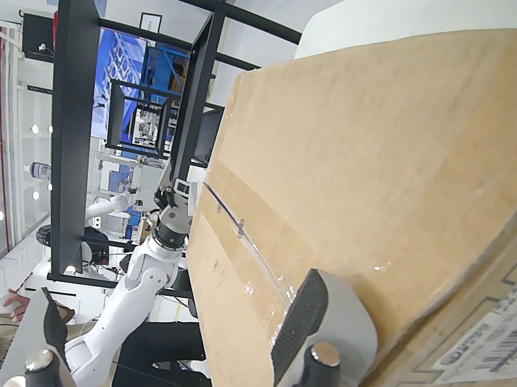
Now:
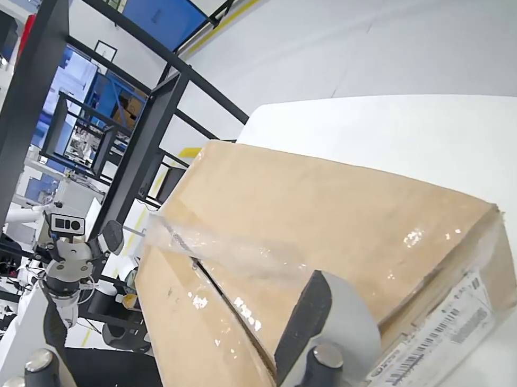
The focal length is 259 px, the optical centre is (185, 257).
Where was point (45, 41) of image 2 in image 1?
[74, 31]
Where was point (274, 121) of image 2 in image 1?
[329, 32]
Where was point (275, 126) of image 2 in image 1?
[331, 38]
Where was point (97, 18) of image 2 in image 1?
out of view
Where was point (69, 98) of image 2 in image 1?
[121, 82]
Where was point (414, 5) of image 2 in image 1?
out of view
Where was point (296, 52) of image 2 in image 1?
out of view
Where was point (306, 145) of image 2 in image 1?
hidden
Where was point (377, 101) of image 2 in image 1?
out of view
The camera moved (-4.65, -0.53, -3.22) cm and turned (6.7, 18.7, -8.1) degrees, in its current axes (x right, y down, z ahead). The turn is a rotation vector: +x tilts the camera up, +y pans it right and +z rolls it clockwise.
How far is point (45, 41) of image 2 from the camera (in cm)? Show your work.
Same point in image 1: (74, 31)
Lens distortion: too large to triangulate
Depth by eye ≈ 56.2 cm
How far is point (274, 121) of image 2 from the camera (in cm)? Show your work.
Same point in image 1: (329, 32)
Lens distortion: too large to triangulate
Depth by eye ≈ 52.7 cm
